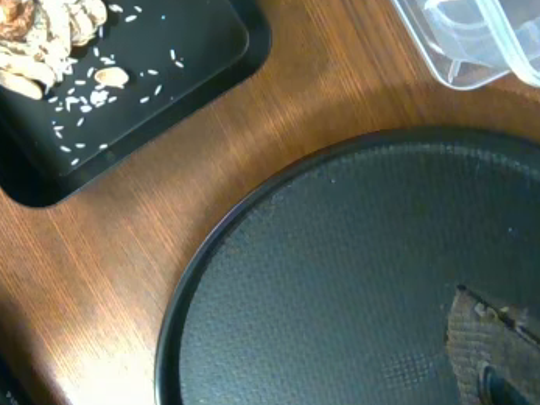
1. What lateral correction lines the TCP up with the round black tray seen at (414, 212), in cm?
Roughly 14.2cm right for the round black tray seen at (414, 212).
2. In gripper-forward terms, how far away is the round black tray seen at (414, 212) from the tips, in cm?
Approx. 21.7cm.
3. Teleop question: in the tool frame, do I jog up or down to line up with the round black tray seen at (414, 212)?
In the gripper's frame, the vertical direction toward the round black tray seen at (414, 212) is down.
